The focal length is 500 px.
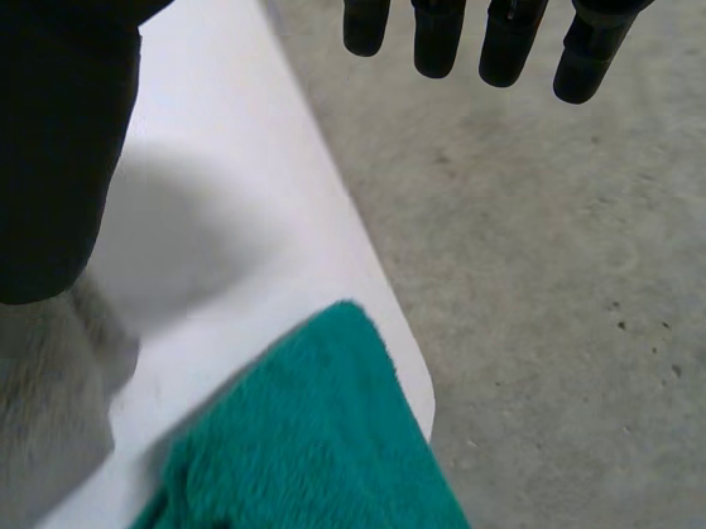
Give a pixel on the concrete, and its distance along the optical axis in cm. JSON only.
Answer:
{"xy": [576, 270], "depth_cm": 51.6}

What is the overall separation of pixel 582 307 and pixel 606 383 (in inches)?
3.56

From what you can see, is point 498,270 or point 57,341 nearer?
point 57,341

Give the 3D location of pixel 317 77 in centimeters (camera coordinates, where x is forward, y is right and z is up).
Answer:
(52.4, -3.8, 19.9)

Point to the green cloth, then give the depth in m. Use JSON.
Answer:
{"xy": [323, 460], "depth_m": 0.173}

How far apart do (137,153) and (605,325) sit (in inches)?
19.01

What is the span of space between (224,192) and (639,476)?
1.812ft

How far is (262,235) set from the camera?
1.050 ft

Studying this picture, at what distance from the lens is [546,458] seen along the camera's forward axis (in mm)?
581

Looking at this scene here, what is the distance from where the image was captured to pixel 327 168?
0.513 m

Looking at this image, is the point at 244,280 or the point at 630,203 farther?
the point at 630,203

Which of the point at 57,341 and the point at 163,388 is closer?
the point at 57,341

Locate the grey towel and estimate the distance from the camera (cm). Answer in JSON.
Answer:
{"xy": [8, 422], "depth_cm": 13.8}

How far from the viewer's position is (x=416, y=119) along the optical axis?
1.683 feet

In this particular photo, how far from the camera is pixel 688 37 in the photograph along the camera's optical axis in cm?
43.9

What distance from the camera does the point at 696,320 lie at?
0.502 metres

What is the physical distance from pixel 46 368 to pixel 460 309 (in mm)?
458

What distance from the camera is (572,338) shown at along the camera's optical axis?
0.537 metres

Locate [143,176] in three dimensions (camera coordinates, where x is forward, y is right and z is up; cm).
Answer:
(23.1, -9.9, 4.2)

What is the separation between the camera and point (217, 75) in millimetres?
349
